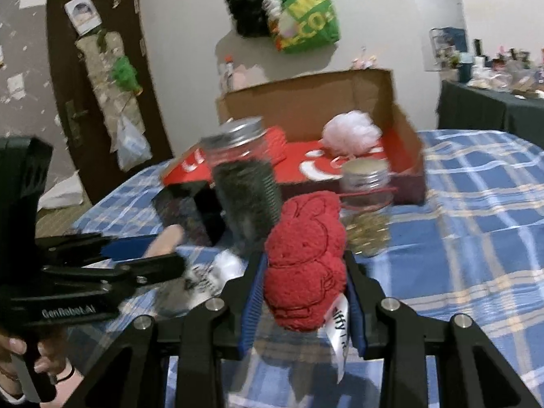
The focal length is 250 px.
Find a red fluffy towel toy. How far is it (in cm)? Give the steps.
Position in the image: (305, 245)
Edge pixels: (268, 261), (342, 261)
Size in pixels = 342 − 268 = 74 px
Real size ≈ 3.2 cm
Distance = focal length × real size / size in pixels = 250 × 3.2 / 74 = 10.8 cm
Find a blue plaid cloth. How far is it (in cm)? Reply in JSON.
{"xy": [511, 241], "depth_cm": 16.2}
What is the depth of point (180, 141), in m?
1.611
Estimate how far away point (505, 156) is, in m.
0.308
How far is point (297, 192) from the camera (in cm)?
27.4
